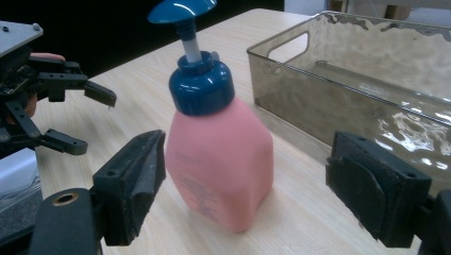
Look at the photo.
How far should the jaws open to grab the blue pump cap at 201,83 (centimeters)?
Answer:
3.5 centimeters
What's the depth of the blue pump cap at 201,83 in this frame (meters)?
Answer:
0.126 meters
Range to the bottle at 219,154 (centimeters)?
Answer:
14.1 centimeters
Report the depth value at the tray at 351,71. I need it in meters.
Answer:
0.337 meters
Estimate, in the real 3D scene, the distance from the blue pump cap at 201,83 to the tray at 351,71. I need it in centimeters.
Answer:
29.5 centimeters
